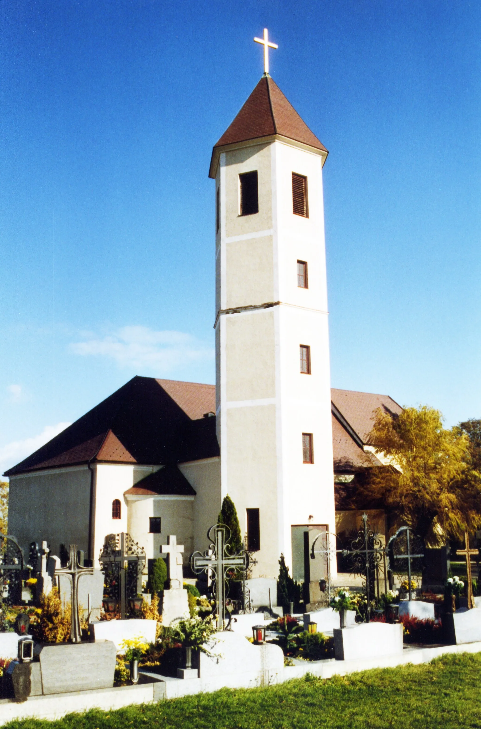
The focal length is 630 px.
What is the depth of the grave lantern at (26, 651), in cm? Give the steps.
Edge pixels: (26, 636), (25, 662)
Real size ~ 37.6 cm
Size in the image = sqrt((26 - 25)**2 + (662 - 636)**2) = 26 px
Distance from the camera = focal length * real size / size in the image = 630 * 37.6 / 26 = 911.1 cm
